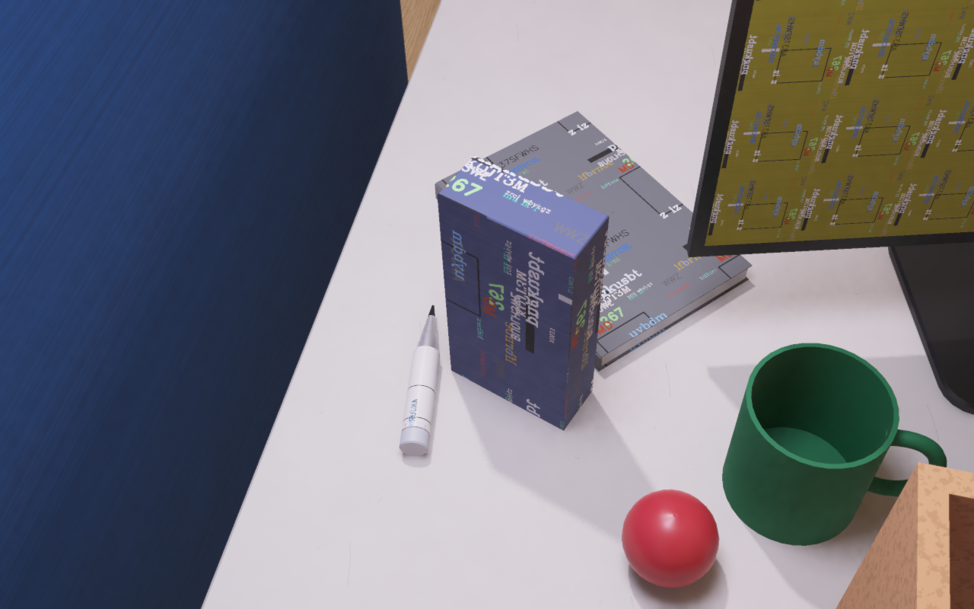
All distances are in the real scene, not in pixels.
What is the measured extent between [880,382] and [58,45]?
0.51 meters

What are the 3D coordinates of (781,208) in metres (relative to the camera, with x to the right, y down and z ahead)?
(0.181, -0.059, 0.676)

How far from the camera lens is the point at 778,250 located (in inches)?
27.88

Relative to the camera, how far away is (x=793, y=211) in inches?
26.73

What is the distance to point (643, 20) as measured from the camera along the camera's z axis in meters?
1.00

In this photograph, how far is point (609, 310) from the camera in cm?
77.0

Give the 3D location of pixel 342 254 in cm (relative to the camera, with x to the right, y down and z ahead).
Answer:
(-10.9, -3.8, 83.0)

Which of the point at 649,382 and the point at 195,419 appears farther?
the point at 195,419

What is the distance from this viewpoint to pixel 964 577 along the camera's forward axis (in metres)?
0.50

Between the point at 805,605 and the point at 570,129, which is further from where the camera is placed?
the point at 570,129

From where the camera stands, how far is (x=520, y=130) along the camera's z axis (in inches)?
35.84

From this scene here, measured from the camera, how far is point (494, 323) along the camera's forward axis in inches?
26.93

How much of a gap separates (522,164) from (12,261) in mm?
394

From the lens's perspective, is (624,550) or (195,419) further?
(195,419)

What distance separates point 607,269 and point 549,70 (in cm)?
24.4

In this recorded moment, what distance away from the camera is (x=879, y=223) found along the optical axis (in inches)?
27.25

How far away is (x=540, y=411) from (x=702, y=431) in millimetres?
108
